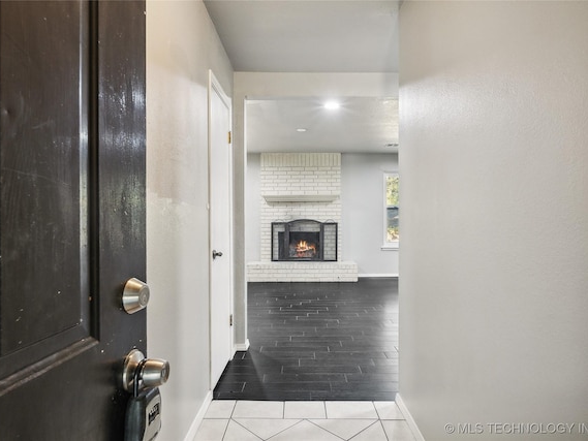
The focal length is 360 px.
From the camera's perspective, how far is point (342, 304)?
4898 mm

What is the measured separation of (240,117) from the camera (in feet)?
10.2

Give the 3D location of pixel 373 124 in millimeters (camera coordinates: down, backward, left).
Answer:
(-1295, -4771, -1075)

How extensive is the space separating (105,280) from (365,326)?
3600mm

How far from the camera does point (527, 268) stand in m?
0.94

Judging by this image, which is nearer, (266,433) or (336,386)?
(266,433)

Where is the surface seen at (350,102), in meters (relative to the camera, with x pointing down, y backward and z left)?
(-1.28, -3.86, -0.62)

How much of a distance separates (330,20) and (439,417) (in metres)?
2.31

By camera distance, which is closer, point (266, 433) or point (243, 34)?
point (266, 433)

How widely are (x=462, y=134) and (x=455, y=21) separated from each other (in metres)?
0.46

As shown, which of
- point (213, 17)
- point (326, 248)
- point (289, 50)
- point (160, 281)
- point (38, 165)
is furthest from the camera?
point (326, 248)

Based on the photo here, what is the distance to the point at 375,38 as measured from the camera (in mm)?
2508

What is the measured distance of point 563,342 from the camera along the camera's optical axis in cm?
82

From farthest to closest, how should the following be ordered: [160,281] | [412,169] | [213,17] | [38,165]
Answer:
[213,17] > [412,169] > [160,281] > [38,165]

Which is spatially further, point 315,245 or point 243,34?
point 315,245

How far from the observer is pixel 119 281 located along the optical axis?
611mm

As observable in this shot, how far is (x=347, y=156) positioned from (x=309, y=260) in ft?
7.13

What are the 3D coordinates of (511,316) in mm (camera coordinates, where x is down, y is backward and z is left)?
(278, -1014, -628)

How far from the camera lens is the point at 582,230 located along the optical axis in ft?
2.50

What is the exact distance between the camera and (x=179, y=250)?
5.54ft

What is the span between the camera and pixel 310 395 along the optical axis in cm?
234

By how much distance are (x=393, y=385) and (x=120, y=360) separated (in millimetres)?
2272

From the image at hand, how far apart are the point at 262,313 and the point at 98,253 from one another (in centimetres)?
402
